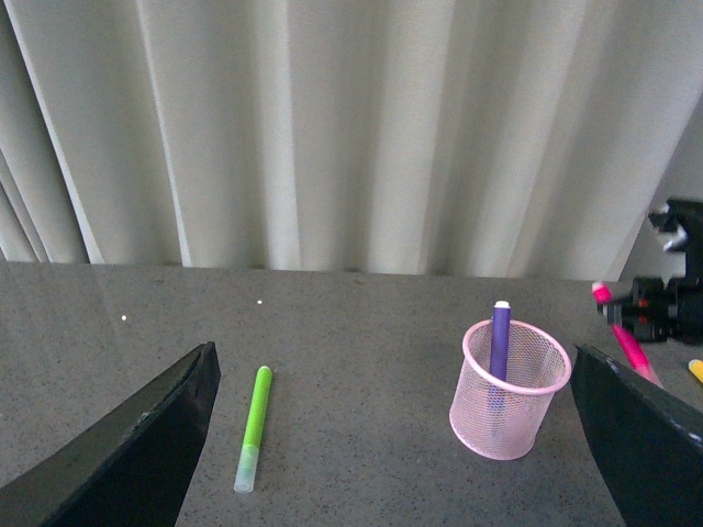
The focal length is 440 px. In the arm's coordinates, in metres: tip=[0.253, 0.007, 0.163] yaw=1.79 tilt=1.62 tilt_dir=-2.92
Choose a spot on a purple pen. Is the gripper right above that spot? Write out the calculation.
Purple pen: at (501, 310)
Where the gripper would land: below the image
Offset right in the image ≈ 0.129 m
Offset up in the image ≈ 0.251 m
Image right, in the arm's axes = (cos(yaw), sin(yaw)) = (cos(1.79), sin(1.79)) = (-0.217, 0.976)
Image up, in the arm's axes = (-sin(yaw), cos(yaw)) = (-0.976, -0.217)
Move = offset right · image right + offset up · image up = 0.129 · (-0.217, 0.976) + 0.251 · (-0.976, -0.217) = (-0.273, 0.071) m
Target = tip + move = (0.253, 0.007) + (-0.273, 0.071) = (-0.020, 0.078) m
Distance to move = √((-0.273)² + 0.071²) = 0.282 m
Lined up (within 0.02 m)? 0.282 ≥ 0.02, so no
